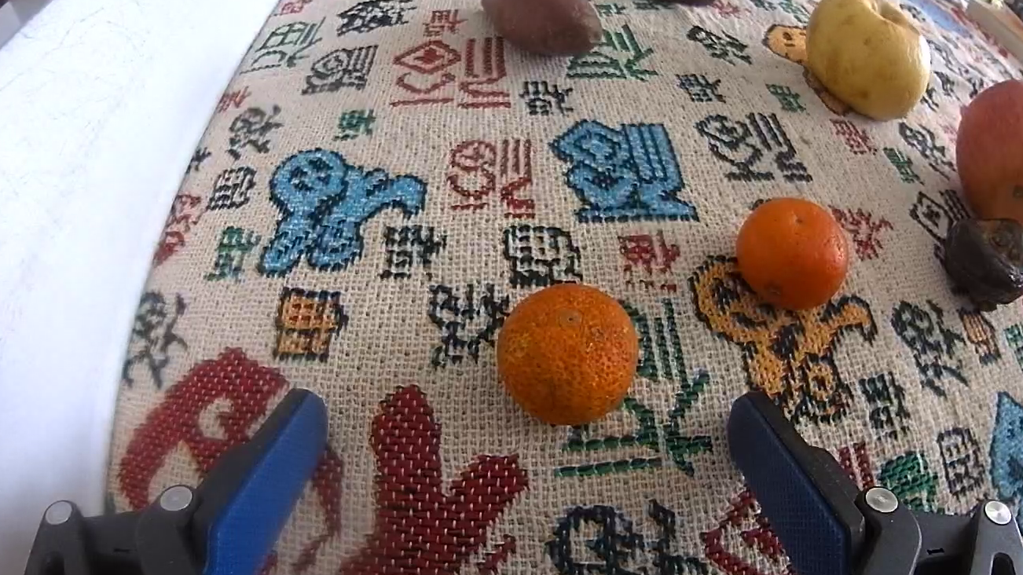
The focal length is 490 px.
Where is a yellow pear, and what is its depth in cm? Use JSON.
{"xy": [867, 51], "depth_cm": 15.9}
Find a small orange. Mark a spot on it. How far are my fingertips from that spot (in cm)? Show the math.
Where the fingertips would meet: at (522, 384), depth ≈ 13.1 cm
Small orange: at (567, 351), depth ≈ 9.7 cm
Forward = object depth - fingertip depth = 9.7 - 13.1 = -3.4 cm
Right of the fingertips ≈ 0.9 cm
Down from the fingertips ≈ -1.6 cm
Distance = sqrt(forward^2 + right^2 + down^2) = sqrt((-3.4)^2 + 0.9^2 + (-1.6)^2) = 3.9 cm
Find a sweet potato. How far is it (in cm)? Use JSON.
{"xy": [542, 11], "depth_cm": 18.0}
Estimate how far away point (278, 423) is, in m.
0.088
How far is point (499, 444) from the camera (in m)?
0.108
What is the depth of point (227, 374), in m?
0.117
